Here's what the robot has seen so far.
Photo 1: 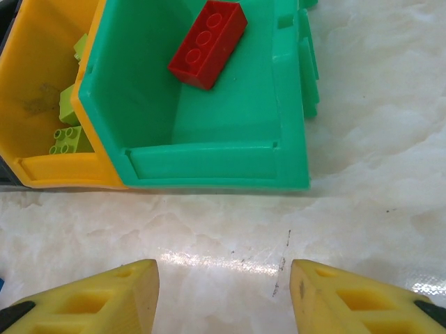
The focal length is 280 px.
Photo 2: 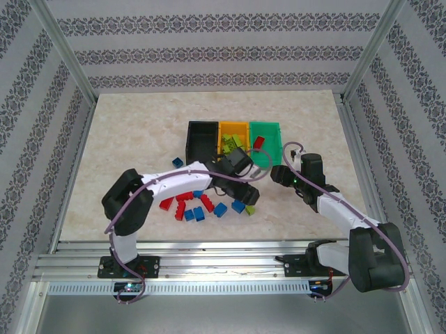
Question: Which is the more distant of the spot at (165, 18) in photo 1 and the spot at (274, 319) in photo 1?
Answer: The spot at (165, 18) in photo 1.

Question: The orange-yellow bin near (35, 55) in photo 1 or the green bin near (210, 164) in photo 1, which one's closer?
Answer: The green bin.

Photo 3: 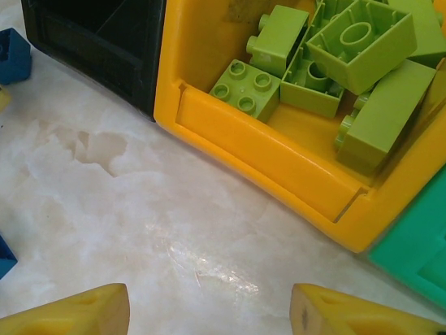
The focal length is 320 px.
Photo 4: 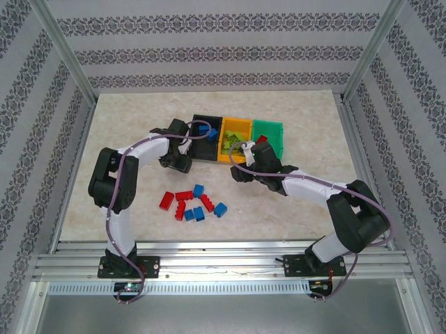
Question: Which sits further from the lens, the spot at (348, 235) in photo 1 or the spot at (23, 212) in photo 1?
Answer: The spot at (23, 212) in photo 1.

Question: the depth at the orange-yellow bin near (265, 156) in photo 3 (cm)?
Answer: Approx. 14.2 cm.

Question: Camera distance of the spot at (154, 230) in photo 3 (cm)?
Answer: Approx. 18.1 cm.

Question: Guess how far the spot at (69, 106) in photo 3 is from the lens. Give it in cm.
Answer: Approx. 22.5 cm.

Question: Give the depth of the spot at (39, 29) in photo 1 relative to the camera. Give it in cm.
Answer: Approx. 24.4 cm.

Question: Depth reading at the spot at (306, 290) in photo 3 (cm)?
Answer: Approx. 8.3 cm.

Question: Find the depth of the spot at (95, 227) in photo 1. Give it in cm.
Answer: Approx. 23.1 cm.

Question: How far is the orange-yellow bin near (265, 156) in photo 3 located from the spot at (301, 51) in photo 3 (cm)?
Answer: Approx. 7.0 cm.

